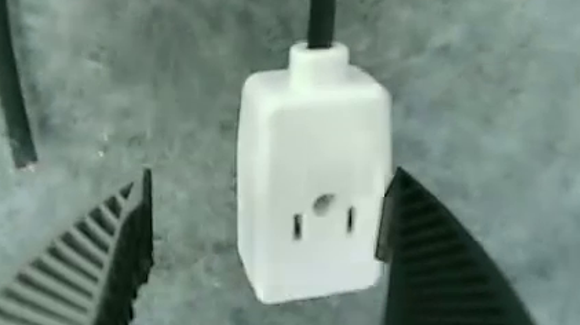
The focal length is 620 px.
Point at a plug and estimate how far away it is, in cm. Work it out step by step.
Location: (316, 170)
Endpoints: (314, 50), (314, 296)
Span in the image = 296 - 50 = 246 px
Actual span: about 5.2 cm
Distance from the camera = focal length * actual span / span in the image = 620 * 5.2 / 246 = 13.1 cm
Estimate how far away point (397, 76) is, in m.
0.147
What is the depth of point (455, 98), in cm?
14.9
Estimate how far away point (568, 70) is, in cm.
14.9
